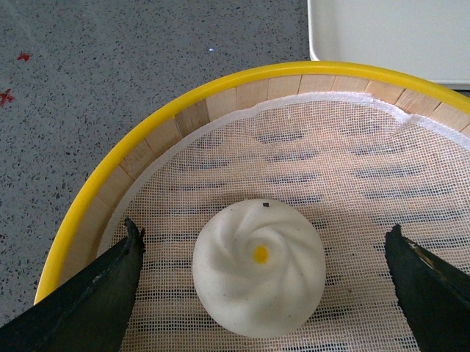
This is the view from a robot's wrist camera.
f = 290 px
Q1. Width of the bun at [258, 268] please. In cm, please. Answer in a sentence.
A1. The width of the bun at [258, 268] is 5.3 cm.

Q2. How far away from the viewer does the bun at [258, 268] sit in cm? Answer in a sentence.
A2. The range from the camera to the bun at [258, 268] is 10.6 cm.

